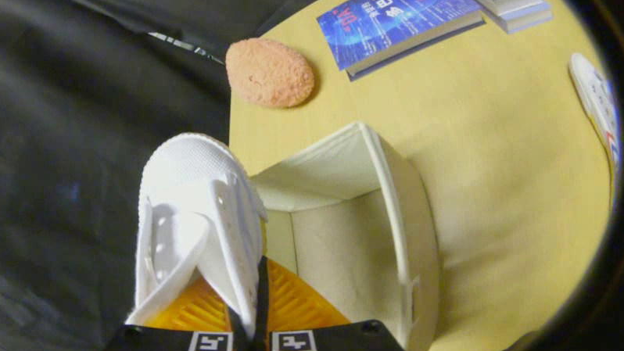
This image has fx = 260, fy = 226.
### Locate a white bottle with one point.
I can't tell, because I don't see any white bottle.

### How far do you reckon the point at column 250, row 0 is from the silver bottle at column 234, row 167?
I can't see the silver bottle here.

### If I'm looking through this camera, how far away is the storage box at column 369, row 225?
About 29.1 centimeters

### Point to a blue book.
column 399, row 22

